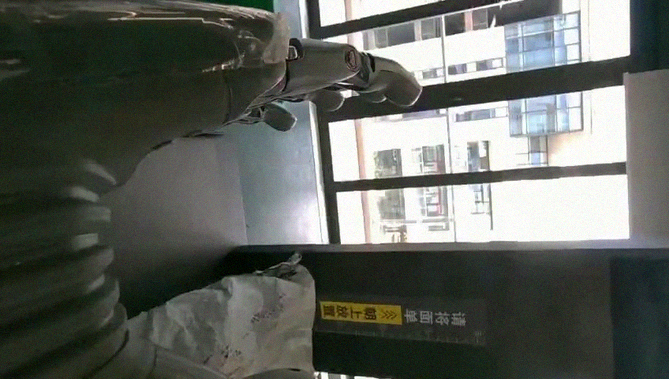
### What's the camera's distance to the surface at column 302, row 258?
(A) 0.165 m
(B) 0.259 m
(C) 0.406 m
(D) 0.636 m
C

